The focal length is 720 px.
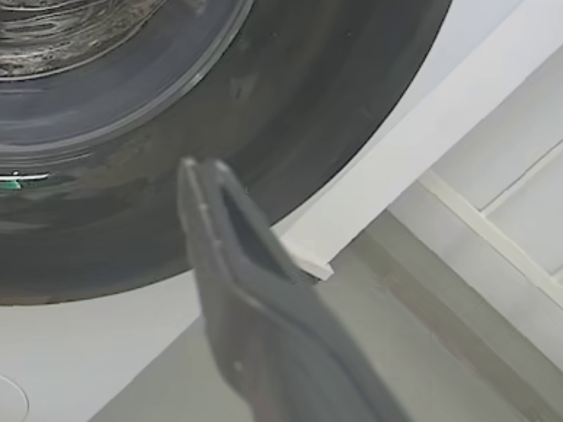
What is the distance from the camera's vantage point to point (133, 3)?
468mm

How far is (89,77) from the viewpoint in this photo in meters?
0.479

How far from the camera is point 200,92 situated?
1.501 ft

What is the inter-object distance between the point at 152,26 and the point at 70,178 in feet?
0.383

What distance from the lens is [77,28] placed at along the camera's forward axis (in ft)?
1.545

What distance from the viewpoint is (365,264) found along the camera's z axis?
6.986 ft

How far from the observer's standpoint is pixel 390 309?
1.994 m

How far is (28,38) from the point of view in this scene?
0.464 meters

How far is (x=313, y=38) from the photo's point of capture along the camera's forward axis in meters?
0.440

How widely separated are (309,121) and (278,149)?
0.085 feet

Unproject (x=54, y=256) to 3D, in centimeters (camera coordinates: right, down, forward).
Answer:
(-15.0, 3.3, 46.9)

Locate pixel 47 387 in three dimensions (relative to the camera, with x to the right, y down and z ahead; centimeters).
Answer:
(-20.9, 16.4, 63.5)

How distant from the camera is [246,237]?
0.092 m

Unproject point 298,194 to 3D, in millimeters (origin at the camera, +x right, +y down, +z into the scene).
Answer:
(10, -11, 482)
